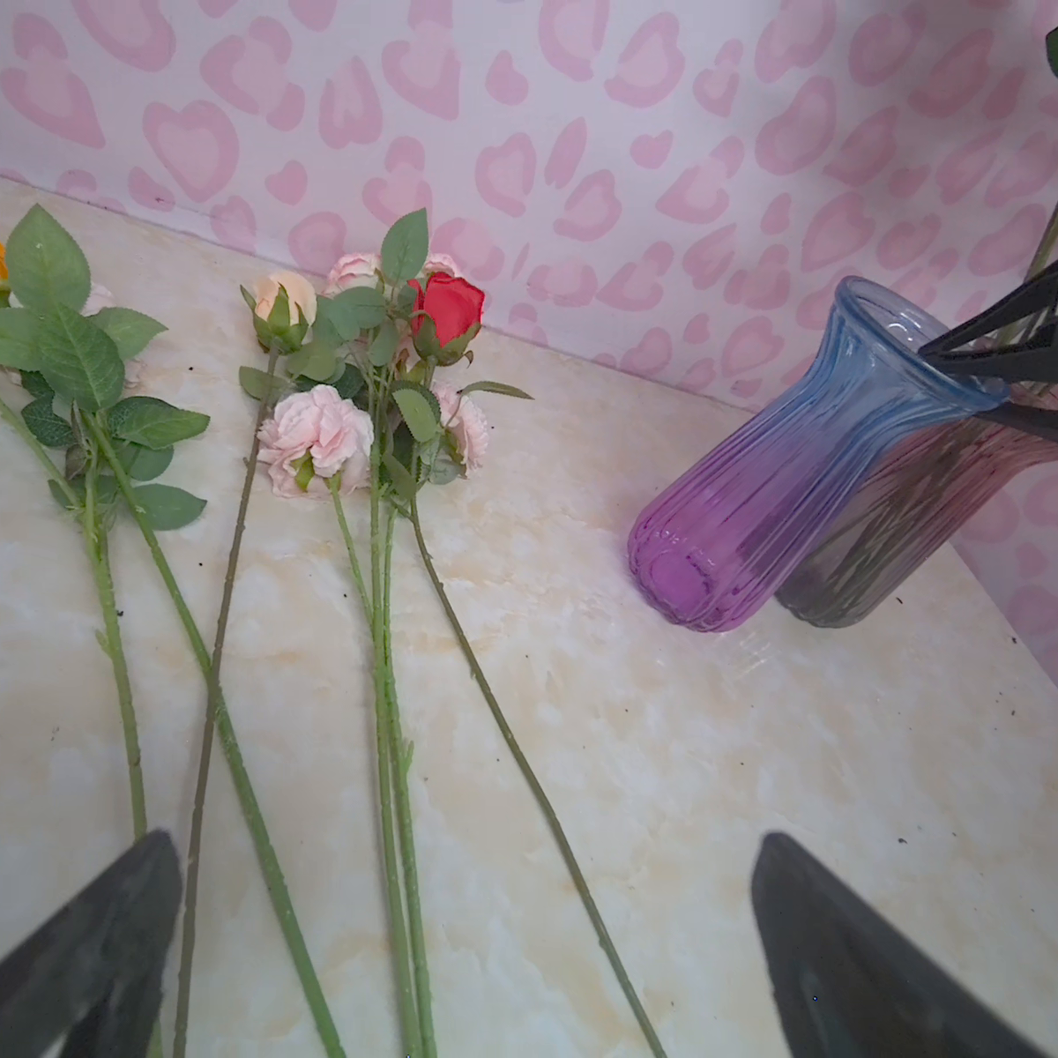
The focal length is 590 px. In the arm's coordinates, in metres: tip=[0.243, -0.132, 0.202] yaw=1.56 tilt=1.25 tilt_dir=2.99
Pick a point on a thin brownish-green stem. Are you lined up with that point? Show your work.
Thin brownish-green stem: pixel (438, 585)
Going straight down, the gripper lands at: (260, 1025)
Gap right in the picture ≈ 0.065 m
Gap up in the picture ≈ 0.207 m
Picture right, in the arm's axes = (cos(yaw), sin(yaw)) = (cos(1.56), sin(1.56)) = (0.011, 1.000)
Picture up, in the arm's axes = (-sin(yaw), cos(yaw)) = (-1.000, 0.011)
Move = gap right * picture right + gap up * picture up = 0.065 * (0.011, 1.000) + 0.207 * (-1.000, 0.011) = (-0.206, 0.067) m
New position = tip + move = (0.243, -0.132) + (-0.206, 0.067) = (0.037, -0.065) m
Length of the move = sqrt((-0.206)^2 + 0.067^2) = 0.217 m
Lined up (within 0.02 m)? 0.217 >= 0.02, so no
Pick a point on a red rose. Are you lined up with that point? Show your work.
Red rose: pixel (450, 299)
Going straight down, the gripper lands at: (260, 1025)
Gap right in the picture ≈ 0.035 m
Gap up in the picture ≈ 0.368 m
Picture right, in the arm's axes = (cos(yaw), sin(yaw)) = (cos(1.56), sin(1.56)) = (0.011, 1.000)
Picture up, in the arm's axes = (-sin(yaw), cos(yaw)) = (-1.000, 0.011)
Move = gap right * picture right + gap up * picture up = 0.035 * (0.011, 1.000) + 0.368 * (-1.000, 0.011) = (-0.368, 0.039) m
New position = tip + move = (0.243, -0.132) + (-0.368, 0.039) = (-0.125, -0.093) m
Length of the move = sqrt((-0.368)^2 + 0.039^2) = 0.370 m
Lined up (within 0.02 m)? 0.370 >= 0.02, so no
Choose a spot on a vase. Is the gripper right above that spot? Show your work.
Vase: pixel (738, 519)
Going straight down, the gripper lands at: (260, 1025)
Gap right in the picture ≈ 0.235 m
Gap up in the picture ≈ 0.237 m
Picture right, in the arm's axes = (cos(yaw), sin(yaw)) = (cos(1.56), sin(1.56)) = (0.011, 1.000)
Picture up, in the arm's axes = (-sin(yaw), cos(yaw)) = (-1.000, 0.011)
Move = gap right * picture right + gap up * picture up = 0.235 * (0.011, 1.000) + 0.237 * (-1.000, 0.011) = (-0.234, 0.238) m
New position = tip + move = (0.243, -0.132) + (-0.234, 0.238) = (0.009, 0.106) m
Length of the move = sqrt((-0.234)^2 + 0.238^2) = 0.334 m
Lined up (within 0.02 m)? 0.334 >= 0.02, so no
